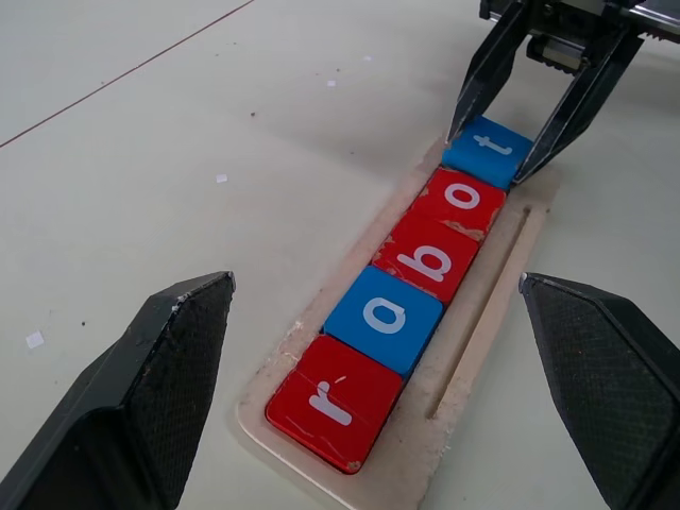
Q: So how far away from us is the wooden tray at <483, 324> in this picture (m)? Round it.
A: 0.15 m.
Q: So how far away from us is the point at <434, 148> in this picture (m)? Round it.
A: 0.21 m.
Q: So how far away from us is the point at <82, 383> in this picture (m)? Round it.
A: 0.06 m.
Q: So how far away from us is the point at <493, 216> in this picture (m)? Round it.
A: 0.17 m.
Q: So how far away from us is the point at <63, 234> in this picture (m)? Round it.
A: 0.17 m.
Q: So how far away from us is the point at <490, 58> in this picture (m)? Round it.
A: 0.19 m.
